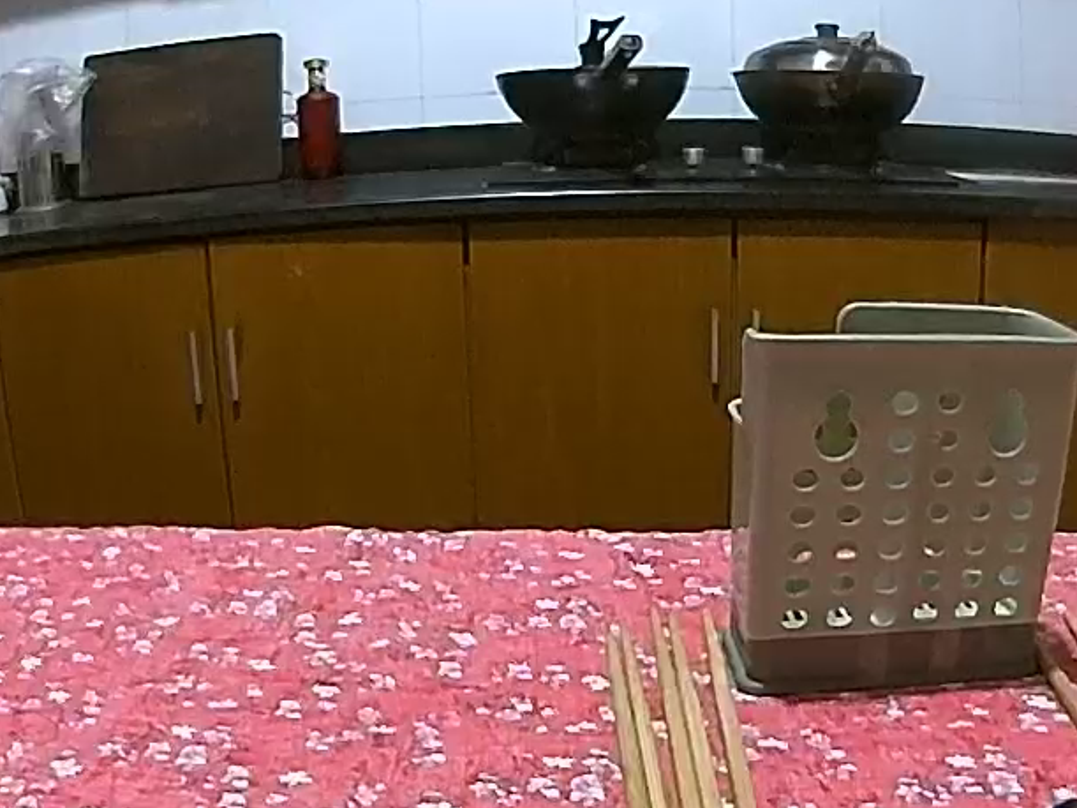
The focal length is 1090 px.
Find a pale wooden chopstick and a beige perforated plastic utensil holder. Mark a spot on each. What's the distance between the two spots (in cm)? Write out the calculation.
Pale wooden chopstick: at (626, 694), depth ≈ 41.9 cm
Beige perforated plastic utensil holder: at (901, 447), depth ≈ 38.8 cm
Difference in the image plane ≈ 13.8 cm
Depth difference = 41.9 - 38.8 = 3.1 cm
Straight-line distance = √(difference in the image plane² + depth difference²) = √(13.8² + 3.1²) = 14.1 cm
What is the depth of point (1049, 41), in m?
1.898
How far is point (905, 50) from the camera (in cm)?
191.3
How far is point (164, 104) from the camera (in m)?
1.890
